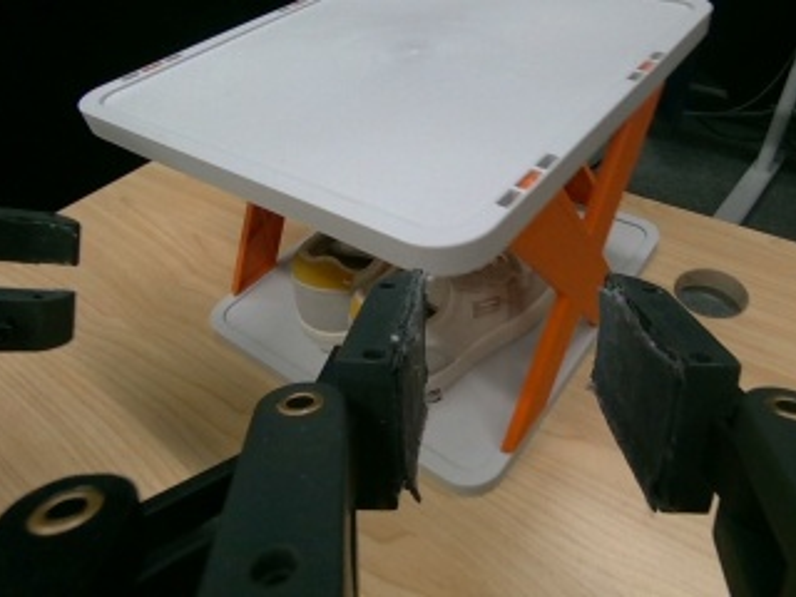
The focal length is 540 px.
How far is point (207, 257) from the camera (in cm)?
44.5
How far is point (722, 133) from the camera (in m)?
1.71
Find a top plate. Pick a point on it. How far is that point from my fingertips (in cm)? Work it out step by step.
Where the fingertips would meet: at (512, 329), depth ≈ 11.2 cm
Top plate: at (371, 113), depth ≈ 24.2 cm
Ahead = object depth − fingertip depth = 24.2 − 11.2 = 13.0 cm
Right of the fingertips ≈ -5.2 cm
Down from the fingertips ≈ -8.9 cm
Total distance = √(ahead² + right² + down²) = √(13.0² + (-5.2)² + (-8.9)²) = 16.6 cm
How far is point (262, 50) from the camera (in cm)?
30.3
